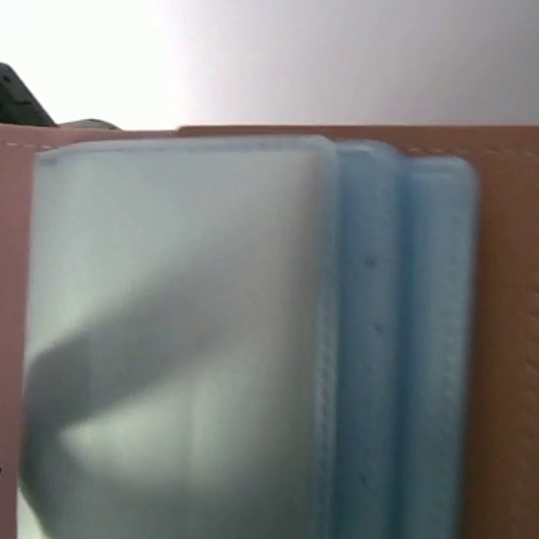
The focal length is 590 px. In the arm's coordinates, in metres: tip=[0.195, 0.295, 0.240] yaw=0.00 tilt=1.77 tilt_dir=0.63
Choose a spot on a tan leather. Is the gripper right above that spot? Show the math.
Tan leather: at (506, 360)
Spot straight below the gripper: (494, 503)
Gap right in the picture ≈ 0.018 m
Gap up in the picture ≈ -0.012 m, after correcting for the viewing angle (in raw pixels, the point is above the landing spot)
Picture right, in the arm's axes = (cos(yaw), sin(yaw)) = (cos(0.00), sin(0.00)) = (1.000, 0.000)
Picture up, in the arm's axes = (-sin(yaw), cos(yaw)) = (0.000, 1.000)
Move = gap right × picture right + gap up × picture up = 0.018 × (1.000, 0.000) + (-0.012) × (0.000, 1.000) = (0.018, -0.012) m
Goal = tip + move = (0.195, 0.295) + (0.018, -0.012) = (0.213, 0.283) m
Length of the move = √(0.018² + (-0.012)²) = 0.022 m
Lined up (within 0.02 m)? 0.022 ≥ 0.02, so no
